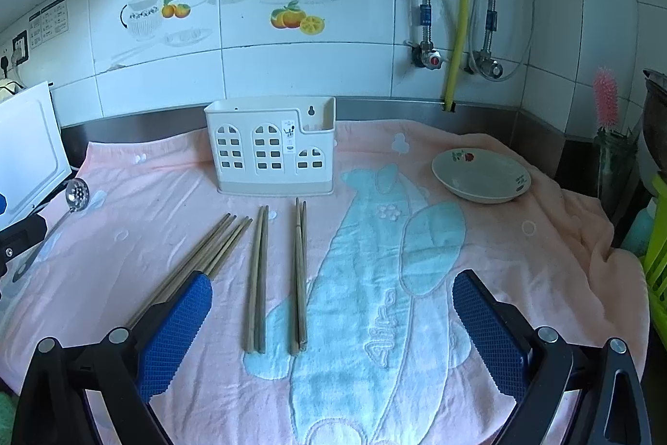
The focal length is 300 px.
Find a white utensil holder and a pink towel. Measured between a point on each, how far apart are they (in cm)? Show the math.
White utensil holder: pixel (272, 145), depth ≈ 42.5 cm
Pink towel: pixel (390, 398), depth ≈ 20.0 cm
Offset across the image ≈ 27.3 cm
Depth offset = 42.5 - 20.0 = 22.5 cm
Straight-line distance = √(offset across the image² + depth offset²) = √(27.3² + 22.5²) = 35.4 cm
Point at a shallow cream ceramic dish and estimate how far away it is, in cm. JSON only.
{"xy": [479, 176], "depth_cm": 50.1}
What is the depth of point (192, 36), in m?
0.480
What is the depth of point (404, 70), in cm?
54.2
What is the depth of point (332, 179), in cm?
46.7
